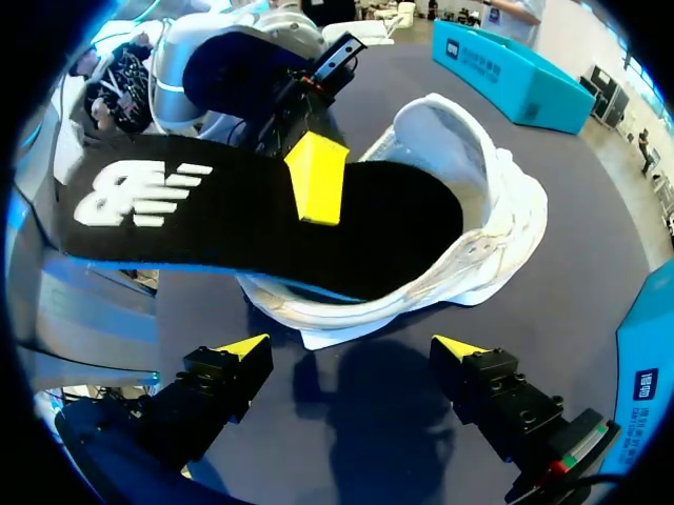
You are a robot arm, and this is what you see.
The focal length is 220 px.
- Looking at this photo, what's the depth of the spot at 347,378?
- 172 millimetres
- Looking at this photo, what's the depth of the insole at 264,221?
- 78 millimetres
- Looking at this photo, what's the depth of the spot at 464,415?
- 62 millimetres
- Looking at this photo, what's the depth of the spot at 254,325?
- 197 millimetres
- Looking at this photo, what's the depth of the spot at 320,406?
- 164 millimetres
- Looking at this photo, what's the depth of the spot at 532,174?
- 232 millimetres
